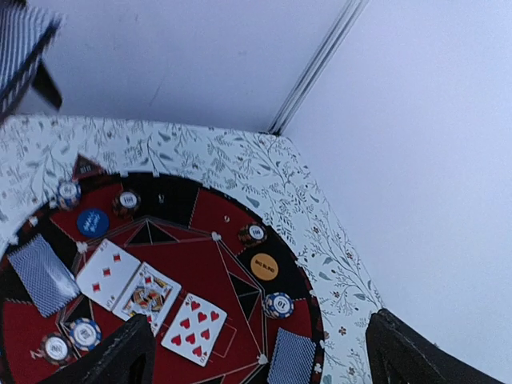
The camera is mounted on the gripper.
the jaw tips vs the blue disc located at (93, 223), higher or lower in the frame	Lower
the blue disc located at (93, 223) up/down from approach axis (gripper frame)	Down: 4 inches
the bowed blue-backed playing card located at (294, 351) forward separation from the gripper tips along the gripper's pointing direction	6 inches
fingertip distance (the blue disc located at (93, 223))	13 inches
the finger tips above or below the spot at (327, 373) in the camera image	Above
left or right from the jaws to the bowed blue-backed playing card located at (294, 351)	Right
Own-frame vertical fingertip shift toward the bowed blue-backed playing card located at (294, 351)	Down
